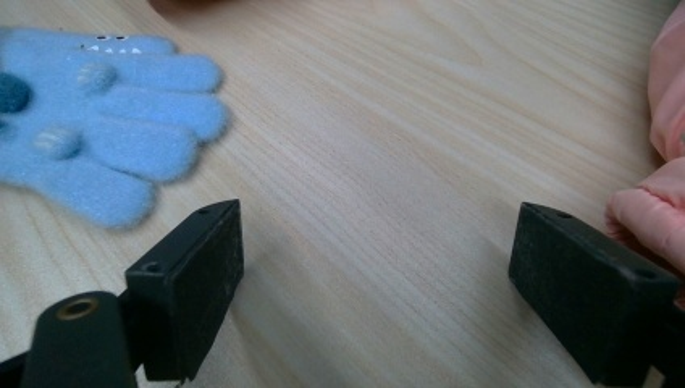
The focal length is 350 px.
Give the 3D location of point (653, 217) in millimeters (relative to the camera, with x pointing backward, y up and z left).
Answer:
(-86, -6, -77)

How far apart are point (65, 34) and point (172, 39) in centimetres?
3.8

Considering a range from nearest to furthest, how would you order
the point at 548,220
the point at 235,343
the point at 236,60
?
the point at 548,220 → the point at 235,343 → the point at 236,60

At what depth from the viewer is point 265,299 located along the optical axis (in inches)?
3.93

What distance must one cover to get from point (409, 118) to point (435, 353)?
0.264ft

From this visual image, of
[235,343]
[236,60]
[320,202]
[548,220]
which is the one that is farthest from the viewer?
[236,60]

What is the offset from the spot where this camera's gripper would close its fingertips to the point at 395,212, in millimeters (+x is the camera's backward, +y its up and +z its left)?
(-1, 0, -8)

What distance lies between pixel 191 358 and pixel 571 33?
0.19 metres

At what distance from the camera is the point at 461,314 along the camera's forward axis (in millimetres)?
98

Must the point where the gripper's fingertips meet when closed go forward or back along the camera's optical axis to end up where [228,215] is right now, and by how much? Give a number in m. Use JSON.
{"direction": "back", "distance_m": 0.032}

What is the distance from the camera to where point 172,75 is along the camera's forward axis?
0.438ft

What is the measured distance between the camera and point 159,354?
2.41 inches

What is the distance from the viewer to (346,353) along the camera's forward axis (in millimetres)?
93

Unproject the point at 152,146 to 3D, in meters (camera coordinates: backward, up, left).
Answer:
(-0.117, 0.016, 0.063)

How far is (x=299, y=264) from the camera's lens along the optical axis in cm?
10.5

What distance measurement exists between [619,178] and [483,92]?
5.5cm

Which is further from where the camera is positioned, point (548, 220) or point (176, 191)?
point (176, 191)

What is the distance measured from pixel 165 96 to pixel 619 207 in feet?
0.49

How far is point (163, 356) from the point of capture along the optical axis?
6.1cm

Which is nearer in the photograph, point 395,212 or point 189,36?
point 395,212

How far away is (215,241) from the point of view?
74mm

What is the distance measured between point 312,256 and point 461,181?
56 millimetres

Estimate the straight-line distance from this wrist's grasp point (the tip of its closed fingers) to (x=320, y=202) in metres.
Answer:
0.02

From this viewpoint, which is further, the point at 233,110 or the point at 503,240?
the point at 233,110

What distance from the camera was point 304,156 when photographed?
0.12 meters

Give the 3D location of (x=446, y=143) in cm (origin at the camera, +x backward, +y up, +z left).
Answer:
(-12.6, 1.8, -3.8)

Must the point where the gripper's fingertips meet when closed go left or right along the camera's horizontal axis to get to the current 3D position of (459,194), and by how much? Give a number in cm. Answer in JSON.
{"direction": "right", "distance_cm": 3.0}
